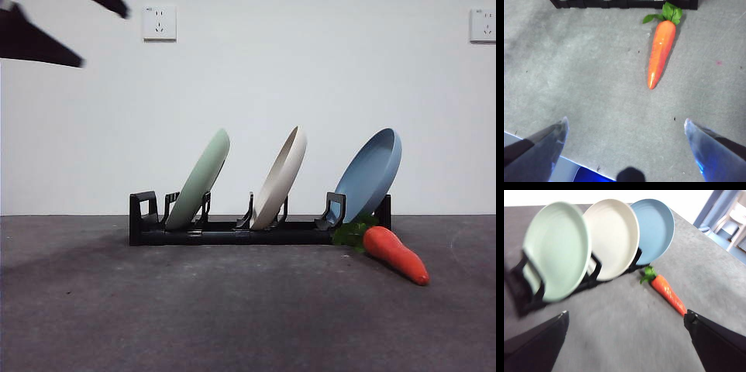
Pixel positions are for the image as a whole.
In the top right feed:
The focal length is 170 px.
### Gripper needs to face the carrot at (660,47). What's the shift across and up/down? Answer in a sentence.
6.3 cm right and 3.0 cm up should do it.

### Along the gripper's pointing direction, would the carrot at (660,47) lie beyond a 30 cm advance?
No

